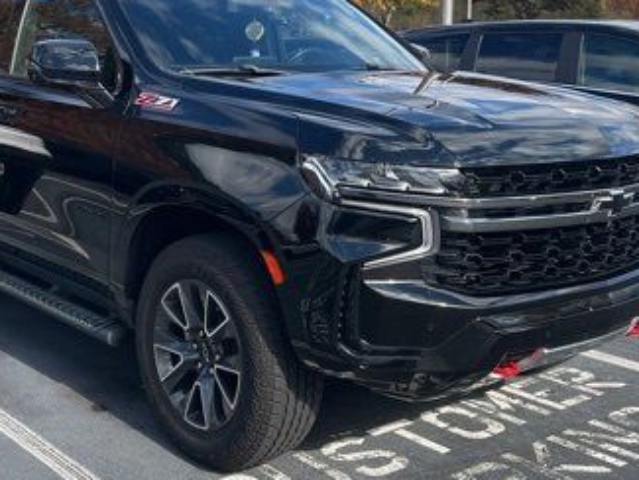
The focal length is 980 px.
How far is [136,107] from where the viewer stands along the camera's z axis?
393cm

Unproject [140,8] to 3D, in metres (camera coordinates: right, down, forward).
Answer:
(-0.80, -1.04, 4.32)

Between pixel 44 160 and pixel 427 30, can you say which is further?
pixel 427 30

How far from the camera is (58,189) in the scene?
4.37 m

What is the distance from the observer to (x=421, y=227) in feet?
10.5

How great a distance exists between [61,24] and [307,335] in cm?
218

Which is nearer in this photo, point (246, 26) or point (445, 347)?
point (445, 347)

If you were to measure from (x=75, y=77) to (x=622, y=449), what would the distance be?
271 cm

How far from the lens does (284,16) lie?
15.7 ft

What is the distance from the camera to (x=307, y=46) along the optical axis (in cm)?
465

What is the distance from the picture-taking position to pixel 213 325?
3646mm

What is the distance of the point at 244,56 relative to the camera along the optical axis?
433cm

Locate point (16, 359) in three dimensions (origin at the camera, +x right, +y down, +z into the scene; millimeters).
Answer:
(-1549, 612, 4918)

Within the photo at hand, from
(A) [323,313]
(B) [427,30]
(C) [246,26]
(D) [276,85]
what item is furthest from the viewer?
(B) [427,30]

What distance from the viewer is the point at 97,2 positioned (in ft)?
14.3

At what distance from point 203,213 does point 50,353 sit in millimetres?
1817

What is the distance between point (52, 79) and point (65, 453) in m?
1.57

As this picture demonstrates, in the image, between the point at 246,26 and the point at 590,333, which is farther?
the point at 246,26

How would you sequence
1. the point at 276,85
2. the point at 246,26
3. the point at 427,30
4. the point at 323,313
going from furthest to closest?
the point at 427,30 > the point at 246,26 > the point at 276,85 > the point at 323,313

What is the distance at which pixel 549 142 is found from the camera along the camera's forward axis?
11.4 feet

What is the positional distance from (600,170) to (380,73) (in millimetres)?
1211

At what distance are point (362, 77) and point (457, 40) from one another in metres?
5.54

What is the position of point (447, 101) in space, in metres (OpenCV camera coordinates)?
(0.48, -0.53, 3.78)
